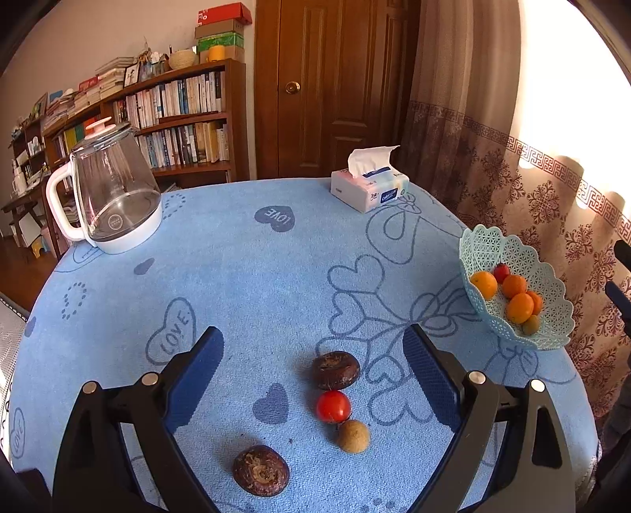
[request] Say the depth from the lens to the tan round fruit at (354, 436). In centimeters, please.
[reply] 13.9 cm.
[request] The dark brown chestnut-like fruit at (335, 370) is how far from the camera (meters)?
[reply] 0.176 m.
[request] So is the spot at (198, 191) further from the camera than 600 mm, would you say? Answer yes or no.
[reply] No.
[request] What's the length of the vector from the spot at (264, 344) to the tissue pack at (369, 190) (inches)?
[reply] 11.3 in.
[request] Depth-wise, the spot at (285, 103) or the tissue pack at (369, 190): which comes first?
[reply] The tissue pack at (369, 190).
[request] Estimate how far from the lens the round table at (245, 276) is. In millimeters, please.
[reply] 279 mm.
